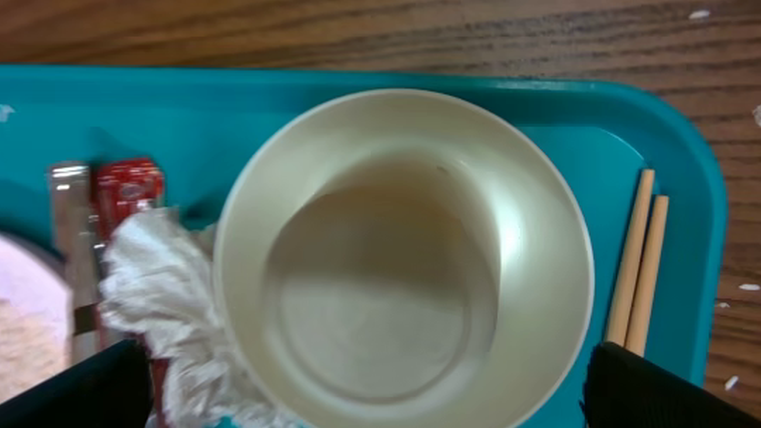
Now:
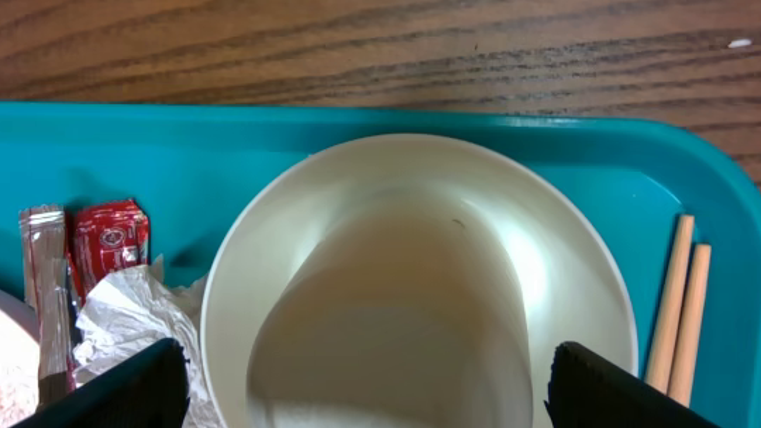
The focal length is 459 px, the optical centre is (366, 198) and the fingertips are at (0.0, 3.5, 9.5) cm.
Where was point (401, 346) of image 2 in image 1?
[388, 251]
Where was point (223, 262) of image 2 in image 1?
[237, 200]
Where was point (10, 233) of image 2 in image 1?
[35, 189]
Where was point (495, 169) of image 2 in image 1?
[477, 122]
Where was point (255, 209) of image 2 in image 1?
[266, 153]
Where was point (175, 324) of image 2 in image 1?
[190, 260]
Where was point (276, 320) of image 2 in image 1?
[283, 241]
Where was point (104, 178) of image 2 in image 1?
[122, 138]
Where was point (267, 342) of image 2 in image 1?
[277, 251]
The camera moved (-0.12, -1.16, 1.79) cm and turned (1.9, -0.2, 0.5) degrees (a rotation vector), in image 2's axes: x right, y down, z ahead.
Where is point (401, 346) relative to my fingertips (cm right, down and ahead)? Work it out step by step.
Match in image 1: (388, 251)
Lens distortion: small
Corrected for the turn = (388, 251) rotated by (-1.9, 0.2, -0.5) degrees = (390, 266)
Disparity in y = 266 − 346 = -80 px
Pixels from centre = 266 − 198 = 68 px
Depth = (focal length × move down − pixels from centre × move ahead) ÷ disparity = (459 × (-1.16) − 68 × 1.79) ÷ (-80) = (-532.44 − 121.72) ÷ (-80) = -654.16 ÷ (-80) = 8.2 cm
Right of the camera = (x − centre x) × depth ÷ focal length = (401 − 366) × 8.2 ÷ 459 = 0.6 cm
Down from the camera = (y − centre y) × depth ÷ focal length = (346 − 198) × 8.2 ÷ 459 = 2.6 cm
From the fingertips = (right, down, depth) − fingertips = (0.6, 2.6, 8.2) − (0.0, 3.5, 9.5) = (0.6, -0.9, -1.3) cm
Between the fingers? maybe
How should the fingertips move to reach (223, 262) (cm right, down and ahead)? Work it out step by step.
Match in image 1: (237, 200)
Lens distortion: small
Corrected for the turn = (237, 200) rotated by (-1.9, 0.2, -0.5) degrees = (239, 216)
Disparity in y = 216 − 262 = -46 px
Pixels from centre = 216 − 198 = 18 px
Depth = (focal length × move down − pixels from centre × move ahead) ÷ disparity = (459 × (-1.16) − 18 × 1.79) ÷ (-46) = (-532.44 − 32.22) ÷ (-46) = -564.66 ÷ (-46) = 12.3 cm
Right of the camera = (x − centre x) × depth ÷ focal length = (223 − 366) × 12.3 ÷ 459 = -3.8 cm
Down from the camera = (y − centre y) × depth ÷ focal length = (262 − 198) × 12.3 ÷ 459 = 1.7 cm
From the fingertips = (right, down, depth) − fingertips = (-3.8, 1.7, 12.3) − (0.0, 3.5, 9.5) = (-3.8, -1.8, 2.8) cm
Between the fingers? no
